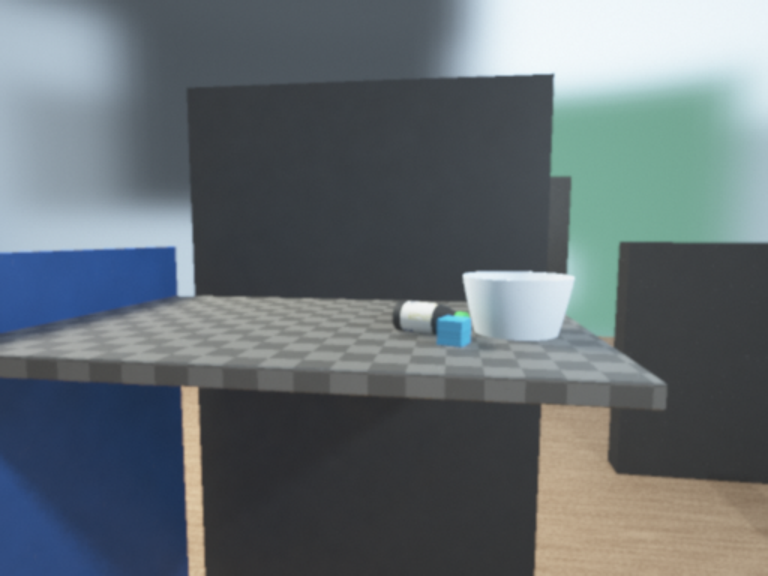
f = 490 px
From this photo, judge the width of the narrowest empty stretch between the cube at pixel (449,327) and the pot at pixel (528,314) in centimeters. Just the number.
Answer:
4.5
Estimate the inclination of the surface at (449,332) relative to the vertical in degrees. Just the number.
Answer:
0
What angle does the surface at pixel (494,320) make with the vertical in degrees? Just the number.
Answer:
14
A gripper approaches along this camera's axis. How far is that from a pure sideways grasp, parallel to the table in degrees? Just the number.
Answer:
6
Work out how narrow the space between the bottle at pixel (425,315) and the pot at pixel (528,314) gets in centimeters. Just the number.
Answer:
1.9
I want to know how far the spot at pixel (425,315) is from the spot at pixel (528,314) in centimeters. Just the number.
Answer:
15.0
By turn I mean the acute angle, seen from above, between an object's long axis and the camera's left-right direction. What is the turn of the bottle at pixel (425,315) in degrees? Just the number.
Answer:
33
